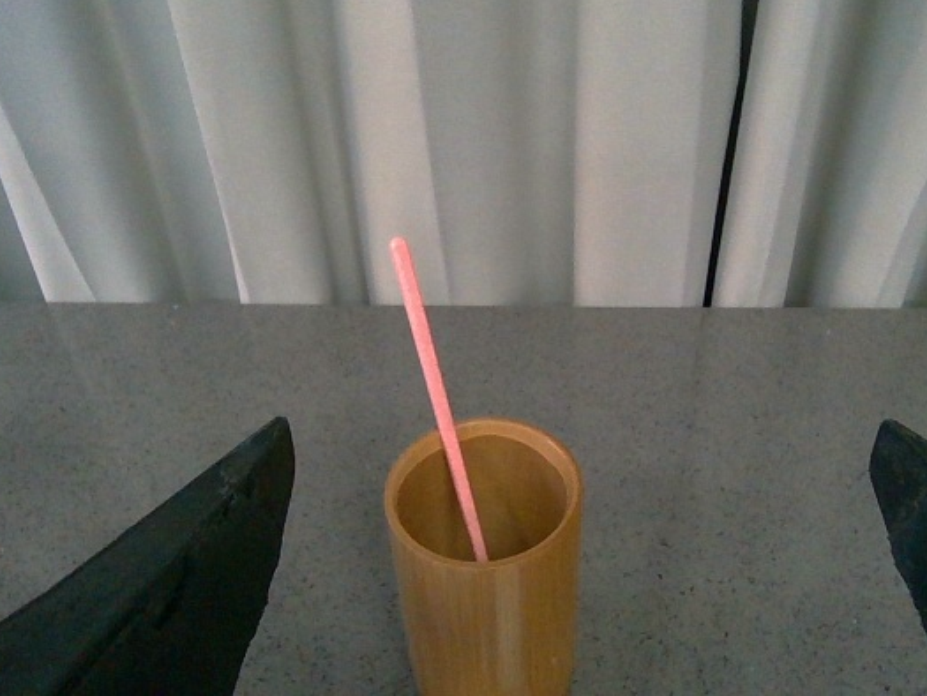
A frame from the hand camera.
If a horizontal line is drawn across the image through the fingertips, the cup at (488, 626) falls below it.
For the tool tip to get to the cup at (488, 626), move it 1.7cm to the left, 18.1cm down and 9.2cm forward.
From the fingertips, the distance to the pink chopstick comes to 21.2cm.
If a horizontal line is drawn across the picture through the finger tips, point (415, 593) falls below it.
